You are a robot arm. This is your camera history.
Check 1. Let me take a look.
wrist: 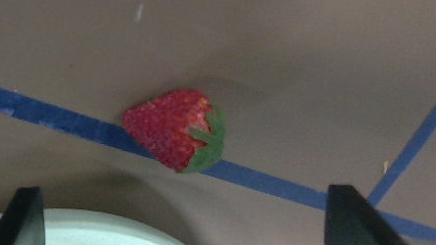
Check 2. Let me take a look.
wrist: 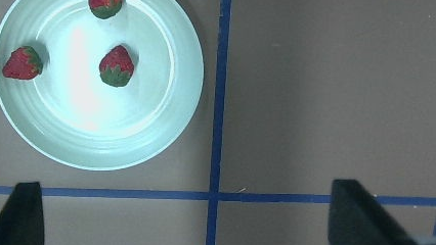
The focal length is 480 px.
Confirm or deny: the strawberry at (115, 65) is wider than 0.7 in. Yes
